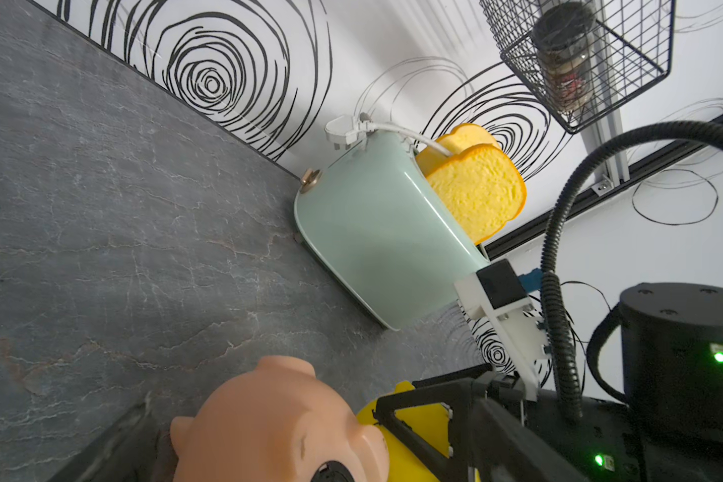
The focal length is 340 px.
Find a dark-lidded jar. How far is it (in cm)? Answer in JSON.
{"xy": [562, 35], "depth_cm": 27.8}
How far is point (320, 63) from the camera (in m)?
0.458
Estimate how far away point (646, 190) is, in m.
0.720
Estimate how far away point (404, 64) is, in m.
0.482
